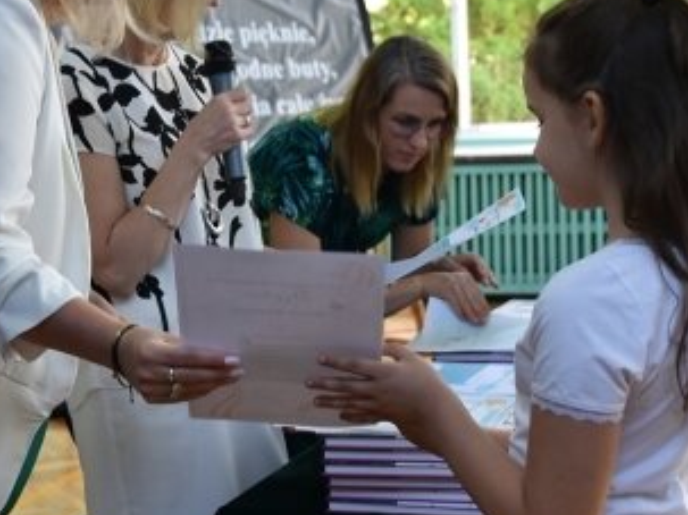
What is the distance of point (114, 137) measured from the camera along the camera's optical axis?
2.23 metres

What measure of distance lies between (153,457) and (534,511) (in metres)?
0.83

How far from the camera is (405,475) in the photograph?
7.11 feet

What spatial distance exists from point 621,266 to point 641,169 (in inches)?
4.3

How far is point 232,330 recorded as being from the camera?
1620mm

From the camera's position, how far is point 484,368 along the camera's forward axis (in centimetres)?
246

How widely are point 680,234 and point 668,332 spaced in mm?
100

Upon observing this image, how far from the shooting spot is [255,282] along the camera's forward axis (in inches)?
62.2

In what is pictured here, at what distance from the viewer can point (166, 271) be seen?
223cm

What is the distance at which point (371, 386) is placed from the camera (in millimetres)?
1609

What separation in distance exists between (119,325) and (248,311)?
18 cm

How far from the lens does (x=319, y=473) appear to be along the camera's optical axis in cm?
232

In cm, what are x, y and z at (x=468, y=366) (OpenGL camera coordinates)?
(19, -17, -248)

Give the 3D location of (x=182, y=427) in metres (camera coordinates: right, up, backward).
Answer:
(-0.23, -0.24, -2.27)

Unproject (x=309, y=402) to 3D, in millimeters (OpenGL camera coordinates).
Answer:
(-36, -150, -1667)

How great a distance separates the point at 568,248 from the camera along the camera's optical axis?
955cm

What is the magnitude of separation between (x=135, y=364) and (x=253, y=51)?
4587 millimetres

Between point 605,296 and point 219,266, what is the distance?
378 mm
